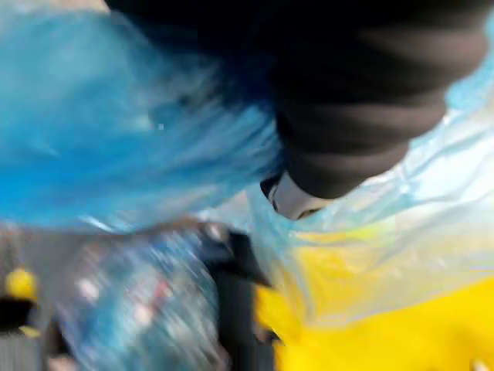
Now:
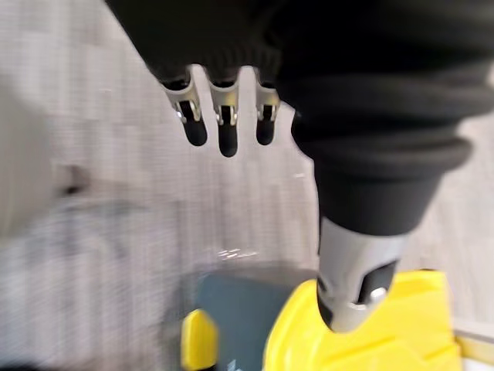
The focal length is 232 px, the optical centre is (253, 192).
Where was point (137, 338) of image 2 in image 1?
out of view
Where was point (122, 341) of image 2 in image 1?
out of view
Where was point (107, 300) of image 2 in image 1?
out of view
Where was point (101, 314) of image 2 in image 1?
out of view
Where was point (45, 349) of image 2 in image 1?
out of view
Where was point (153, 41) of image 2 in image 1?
on the gripper
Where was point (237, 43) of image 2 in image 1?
on the gripper
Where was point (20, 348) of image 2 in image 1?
out of view
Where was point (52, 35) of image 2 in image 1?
out of view
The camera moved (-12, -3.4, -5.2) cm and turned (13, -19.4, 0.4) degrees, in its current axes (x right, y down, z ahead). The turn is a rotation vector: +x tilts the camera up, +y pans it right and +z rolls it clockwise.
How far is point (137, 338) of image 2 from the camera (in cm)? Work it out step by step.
In image 1: out of view, so can't triangulate
Depth ≈ 46.4 cm
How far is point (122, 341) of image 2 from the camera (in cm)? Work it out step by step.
In image 1: out of view, so can't triangulate
Depth ≈ 45.1 cm
